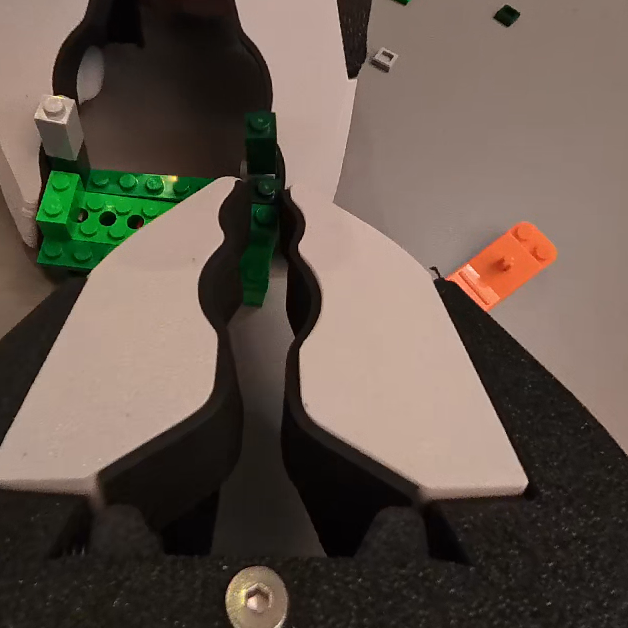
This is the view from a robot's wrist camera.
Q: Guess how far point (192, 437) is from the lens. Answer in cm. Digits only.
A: 7.0
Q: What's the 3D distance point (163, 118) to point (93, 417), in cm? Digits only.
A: 14.1
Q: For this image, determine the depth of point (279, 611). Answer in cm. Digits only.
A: 5.5
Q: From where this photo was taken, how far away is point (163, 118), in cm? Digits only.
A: 18.1
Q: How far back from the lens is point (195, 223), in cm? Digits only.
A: 10.6
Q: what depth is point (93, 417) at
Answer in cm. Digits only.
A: 7.1
